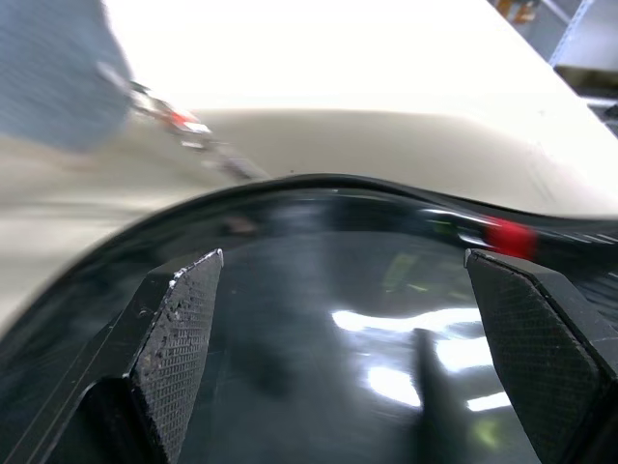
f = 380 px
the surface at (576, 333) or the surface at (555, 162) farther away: the surface at (555, 162)
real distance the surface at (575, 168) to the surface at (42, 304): 26.5 centimeters
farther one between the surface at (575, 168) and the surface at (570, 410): the surface at (575, 168)
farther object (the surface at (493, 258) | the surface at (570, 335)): the surface at (493, 258)
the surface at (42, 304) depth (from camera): 11.1 centimeters
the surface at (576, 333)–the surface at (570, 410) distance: 1.3 centimeters
